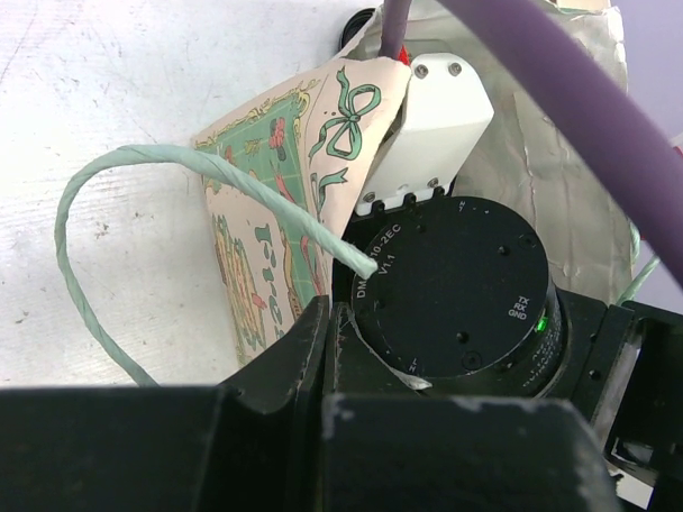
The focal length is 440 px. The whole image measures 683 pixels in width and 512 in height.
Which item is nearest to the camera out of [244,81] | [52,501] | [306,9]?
[52,501]

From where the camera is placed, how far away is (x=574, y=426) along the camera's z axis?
0.104ft

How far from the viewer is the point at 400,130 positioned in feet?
0.58

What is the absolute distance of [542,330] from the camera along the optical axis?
0.411ft

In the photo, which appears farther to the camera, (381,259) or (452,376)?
(381,259)

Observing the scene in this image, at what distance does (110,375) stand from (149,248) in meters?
0.10

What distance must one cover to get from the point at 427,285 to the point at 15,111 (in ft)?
1.02

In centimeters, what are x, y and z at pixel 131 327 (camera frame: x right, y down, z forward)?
(-16.2, 5.5, 34.1)

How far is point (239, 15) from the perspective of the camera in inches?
14.54

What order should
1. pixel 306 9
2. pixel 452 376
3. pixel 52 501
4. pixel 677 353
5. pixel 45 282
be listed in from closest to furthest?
pixel 52 501 < pixel 452 376 < pixel 677 353 < pixel 45 282 < pixel 306 9

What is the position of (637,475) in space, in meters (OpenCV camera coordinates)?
(0.093, 0.069, 0.136)

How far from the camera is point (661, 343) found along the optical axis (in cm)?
14.7

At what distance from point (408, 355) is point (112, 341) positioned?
281 mm

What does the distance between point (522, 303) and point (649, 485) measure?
0.07 metres

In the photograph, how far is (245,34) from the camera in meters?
0.37

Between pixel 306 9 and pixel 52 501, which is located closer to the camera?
pixel 52 501

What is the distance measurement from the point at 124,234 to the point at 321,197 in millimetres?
242

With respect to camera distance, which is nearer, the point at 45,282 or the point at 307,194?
the point at 307,194

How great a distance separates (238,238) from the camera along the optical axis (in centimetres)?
26.2

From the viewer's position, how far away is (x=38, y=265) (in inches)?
12.12

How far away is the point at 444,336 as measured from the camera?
0.407 ft

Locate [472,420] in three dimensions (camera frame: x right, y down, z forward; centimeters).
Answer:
(1.0, 1.2, 3.2)

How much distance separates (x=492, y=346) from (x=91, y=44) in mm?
344
